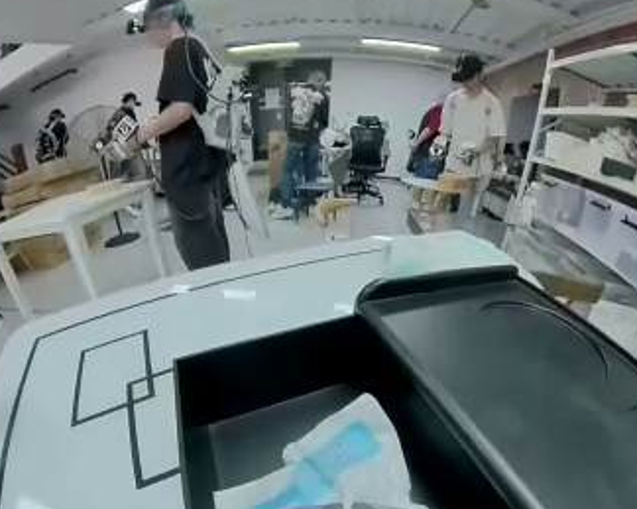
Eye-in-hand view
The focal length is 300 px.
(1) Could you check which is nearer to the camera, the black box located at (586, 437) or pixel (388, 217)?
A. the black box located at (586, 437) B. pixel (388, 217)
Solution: A.
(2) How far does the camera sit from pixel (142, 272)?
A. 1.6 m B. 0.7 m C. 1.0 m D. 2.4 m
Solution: D.
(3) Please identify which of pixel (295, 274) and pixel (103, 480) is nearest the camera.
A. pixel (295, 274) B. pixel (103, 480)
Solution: B.
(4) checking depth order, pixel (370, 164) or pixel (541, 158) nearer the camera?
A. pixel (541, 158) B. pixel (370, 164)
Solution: A.
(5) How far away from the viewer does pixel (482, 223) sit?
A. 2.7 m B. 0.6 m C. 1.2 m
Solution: C.
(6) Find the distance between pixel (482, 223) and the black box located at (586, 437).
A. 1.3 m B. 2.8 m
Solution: A.
